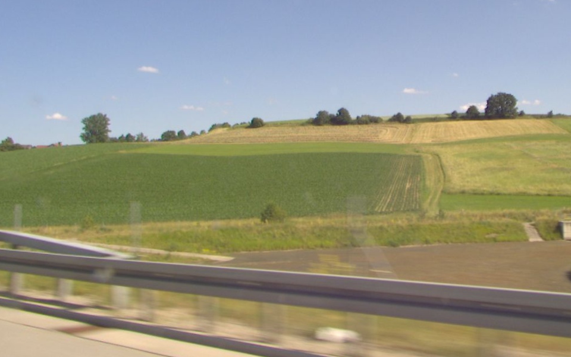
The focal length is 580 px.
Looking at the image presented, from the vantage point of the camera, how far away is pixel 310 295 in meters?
5.42

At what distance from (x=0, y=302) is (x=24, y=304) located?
2.00ft

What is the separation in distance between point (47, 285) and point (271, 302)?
5.67 meters

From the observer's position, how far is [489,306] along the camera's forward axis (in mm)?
39346

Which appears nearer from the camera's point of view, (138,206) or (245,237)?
(138,206)

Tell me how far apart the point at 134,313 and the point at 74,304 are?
1318 millimetres

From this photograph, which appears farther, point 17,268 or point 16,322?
point 17,268

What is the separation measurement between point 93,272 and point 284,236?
73746 millimetres

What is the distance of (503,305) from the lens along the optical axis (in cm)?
3963

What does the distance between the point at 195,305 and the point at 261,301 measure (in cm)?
180

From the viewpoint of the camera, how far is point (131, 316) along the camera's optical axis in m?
7.37

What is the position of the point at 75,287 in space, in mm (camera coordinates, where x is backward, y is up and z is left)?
(-9570, -1592, 3078)

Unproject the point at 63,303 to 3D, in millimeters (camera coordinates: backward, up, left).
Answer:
(-8576, -1620, 2910)

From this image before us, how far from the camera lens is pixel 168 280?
6688 mm

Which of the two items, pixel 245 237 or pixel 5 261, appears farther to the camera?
pixel 245 237

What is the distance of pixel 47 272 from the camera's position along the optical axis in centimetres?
844

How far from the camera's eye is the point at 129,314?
760 cm

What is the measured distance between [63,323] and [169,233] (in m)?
76.0

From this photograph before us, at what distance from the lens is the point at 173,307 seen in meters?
7.97

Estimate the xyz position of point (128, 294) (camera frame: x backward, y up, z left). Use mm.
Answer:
(-8661, -1552, 2100)

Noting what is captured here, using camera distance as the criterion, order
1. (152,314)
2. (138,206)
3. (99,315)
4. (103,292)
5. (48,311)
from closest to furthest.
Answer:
(152,314) → (99,315) → (48,311) → (103,292) → (138,206)

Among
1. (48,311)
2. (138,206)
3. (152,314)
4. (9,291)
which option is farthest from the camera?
(138,206)

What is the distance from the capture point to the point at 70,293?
9.49 m
